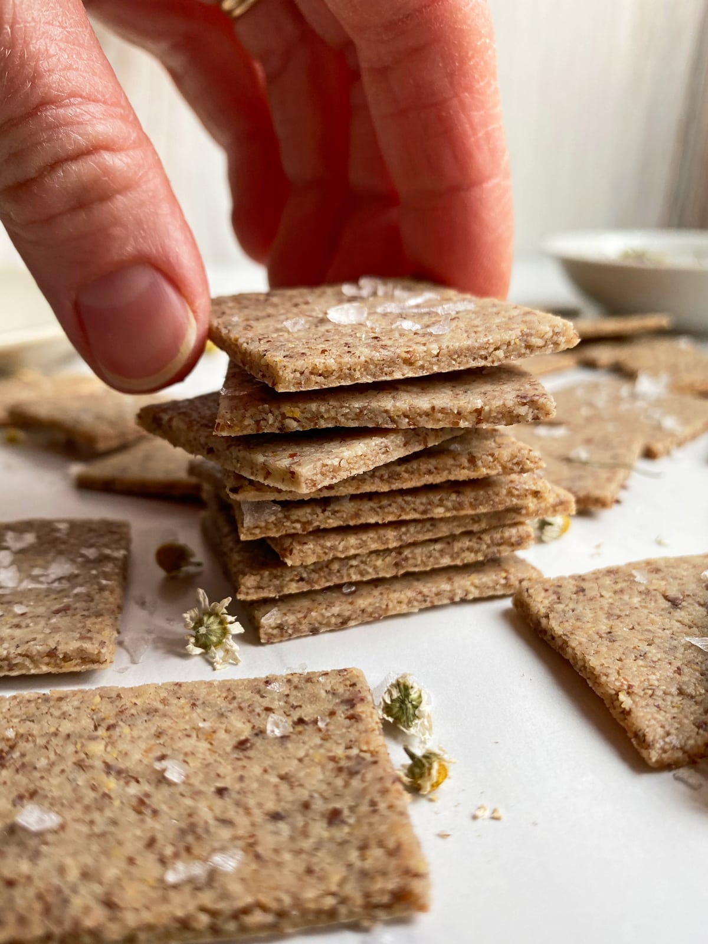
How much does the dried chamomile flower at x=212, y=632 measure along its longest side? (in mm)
11 mm
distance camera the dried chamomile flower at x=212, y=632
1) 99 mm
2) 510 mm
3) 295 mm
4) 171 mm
4) 171 mm
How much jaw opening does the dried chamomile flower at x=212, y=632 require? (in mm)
7 mm
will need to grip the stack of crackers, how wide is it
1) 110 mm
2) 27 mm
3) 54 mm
3) 54 mm
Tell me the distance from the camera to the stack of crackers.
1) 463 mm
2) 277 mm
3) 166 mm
3) 166 mm
